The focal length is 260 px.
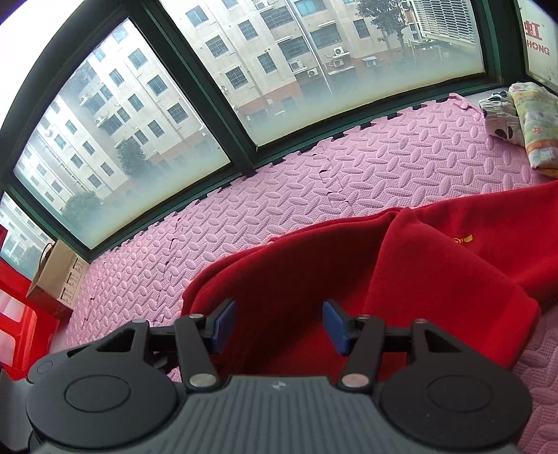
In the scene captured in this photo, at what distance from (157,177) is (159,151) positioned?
66 millimetres

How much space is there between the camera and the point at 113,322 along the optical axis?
1.256 ft

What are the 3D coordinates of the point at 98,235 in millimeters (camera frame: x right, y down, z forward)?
(-521, -19, 622)

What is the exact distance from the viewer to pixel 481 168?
234 millimetres

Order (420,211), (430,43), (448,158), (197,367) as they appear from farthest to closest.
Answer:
(430,43)
(448,158)
(420,211)
(197,367)

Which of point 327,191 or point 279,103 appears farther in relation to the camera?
point 279,103

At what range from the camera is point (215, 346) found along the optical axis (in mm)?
87

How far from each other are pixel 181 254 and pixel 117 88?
0.35 meters

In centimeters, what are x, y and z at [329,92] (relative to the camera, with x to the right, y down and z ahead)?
(9.3, -27.4, 41.2)

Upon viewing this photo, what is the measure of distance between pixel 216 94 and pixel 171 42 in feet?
0.41

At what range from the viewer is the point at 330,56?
363 millimetres

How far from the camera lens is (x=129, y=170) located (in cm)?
49.7

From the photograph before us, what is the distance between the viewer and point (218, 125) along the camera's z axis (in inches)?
15.93

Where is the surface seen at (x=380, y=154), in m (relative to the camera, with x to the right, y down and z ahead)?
(0.144, -0.125, 0.334)

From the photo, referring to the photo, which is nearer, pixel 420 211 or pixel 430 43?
pixel 420 211

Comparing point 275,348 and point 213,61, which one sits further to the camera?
point 213,61

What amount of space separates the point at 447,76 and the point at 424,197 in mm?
356

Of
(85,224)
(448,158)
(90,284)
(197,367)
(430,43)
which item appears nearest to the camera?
(197,367)

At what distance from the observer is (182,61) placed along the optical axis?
0.32 m

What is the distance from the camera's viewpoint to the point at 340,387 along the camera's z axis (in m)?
0.05

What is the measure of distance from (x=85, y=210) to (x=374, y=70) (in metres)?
0.76

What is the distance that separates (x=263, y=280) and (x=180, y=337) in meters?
0.11

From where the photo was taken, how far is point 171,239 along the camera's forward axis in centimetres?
45.1
